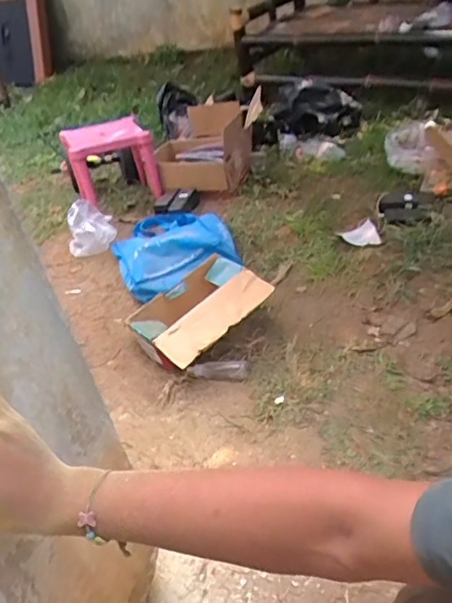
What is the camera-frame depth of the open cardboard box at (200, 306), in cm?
128.7
